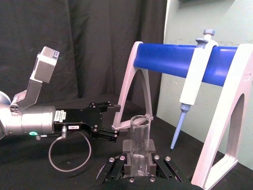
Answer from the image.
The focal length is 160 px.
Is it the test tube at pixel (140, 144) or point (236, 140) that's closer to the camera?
The test tube at pixel (140, 144).

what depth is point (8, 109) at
Around 284 mm.

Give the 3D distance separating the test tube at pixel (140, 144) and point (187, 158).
Around 338 mm.

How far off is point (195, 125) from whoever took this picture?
Around 829 mm.

